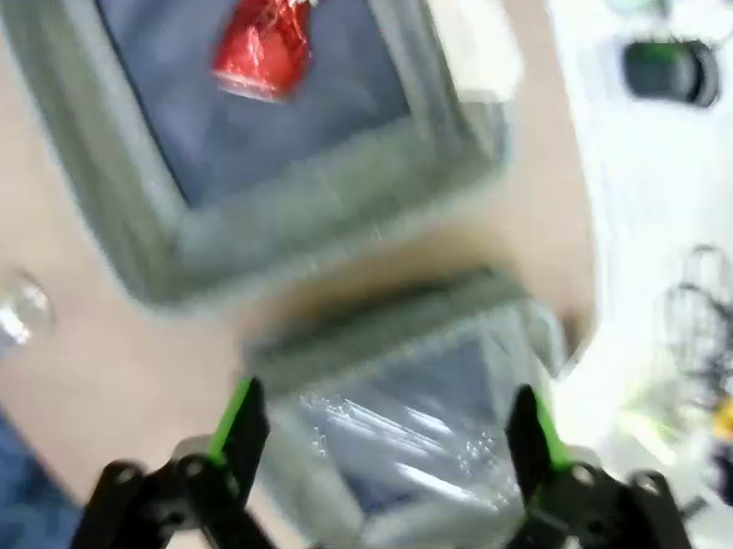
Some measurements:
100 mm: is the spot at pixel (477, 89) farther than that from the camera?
yes

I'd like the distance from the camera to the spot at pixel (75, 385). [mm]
342

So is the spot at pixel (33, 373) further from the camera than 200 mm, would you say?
yes

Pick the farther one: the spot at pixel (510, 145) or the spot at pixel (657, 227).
spot at pixel (657, 227)

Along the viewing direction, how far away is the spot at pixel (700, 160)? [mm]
475

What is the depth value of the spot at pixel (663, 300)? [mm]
545

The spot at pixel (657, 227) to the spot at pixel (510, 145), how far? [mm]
415

